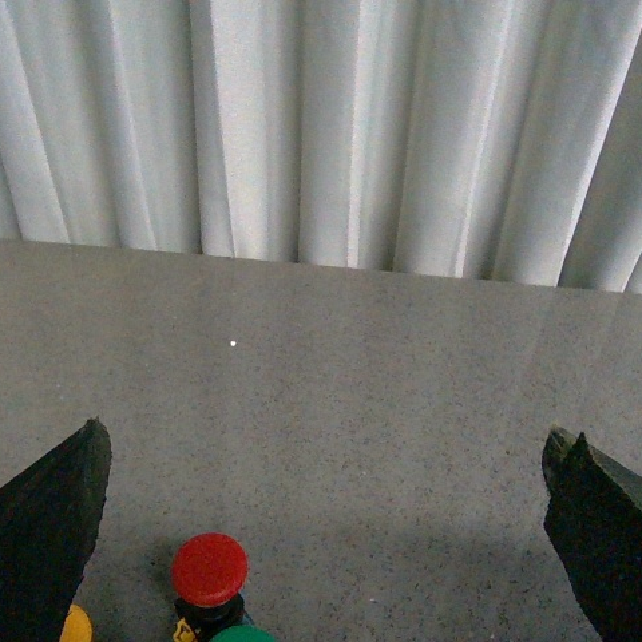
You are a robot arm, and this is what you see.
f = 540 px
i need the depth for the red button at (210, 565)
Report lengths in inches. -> 10.3
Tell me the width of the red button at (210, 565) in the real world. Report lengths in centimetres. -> 3.6
